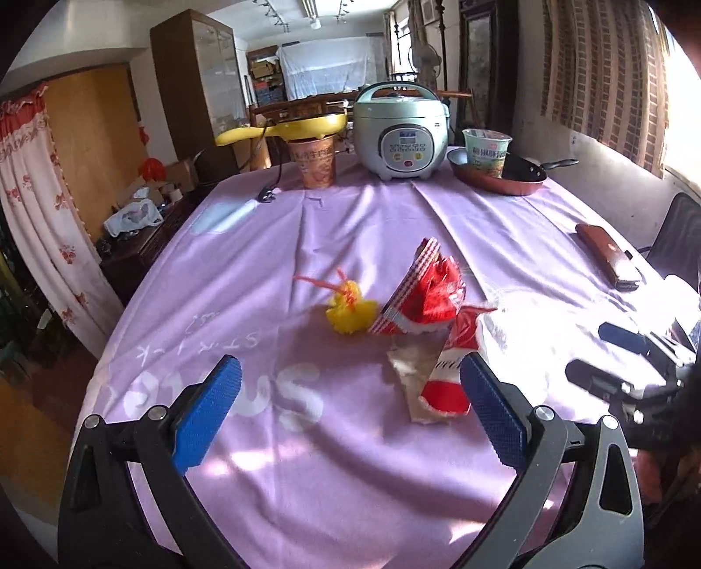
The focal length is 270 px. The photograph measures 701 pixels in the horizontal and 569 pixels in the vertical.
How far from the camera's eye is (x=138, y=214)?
4.389 feet

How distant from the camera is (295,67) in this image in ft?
12.200

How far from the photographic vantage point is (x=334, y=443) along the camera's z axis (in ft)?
0.609

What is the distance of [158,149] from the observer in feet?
5.748

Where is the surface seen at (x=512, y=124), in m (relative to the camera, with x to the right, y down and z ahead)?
(1.081, -1.046, 1.347)

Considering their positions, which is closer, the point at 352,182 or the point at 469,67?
the point at 352,182

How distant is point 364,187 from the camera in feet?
1.791

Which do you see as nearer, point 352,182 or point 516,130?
point 352,182

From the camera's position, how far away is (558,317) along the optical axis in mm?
247

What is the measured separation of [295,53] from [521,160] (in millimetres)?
5055

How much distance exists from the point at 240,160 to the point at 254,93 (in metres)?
3.371

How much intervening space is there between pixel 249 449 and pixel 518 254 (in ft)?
1.330

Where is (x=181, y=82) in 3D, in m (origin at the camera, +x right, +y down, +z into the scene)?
(-1.408, -1.642, 1.437)

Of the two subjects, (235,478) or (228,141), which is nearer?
(235,478)

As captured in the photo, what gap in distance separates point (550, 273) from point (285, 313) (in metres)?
0.354

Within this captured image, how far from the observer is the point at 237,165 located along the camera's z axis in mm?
2028

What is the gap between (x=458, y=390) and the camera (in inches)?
6.85

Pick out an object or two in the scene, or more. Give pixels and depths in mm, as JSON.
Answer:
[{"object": "lilac-clothed table", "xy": [271, 473], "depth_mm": 167}, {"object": "red twist", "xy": [348, 293], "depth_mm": 260}, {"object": "crumpled red snack bag", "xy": [431, 291], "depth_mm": 197}, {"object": "flattened red-and-brown packet", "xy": [431, 385], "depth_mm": 191}]
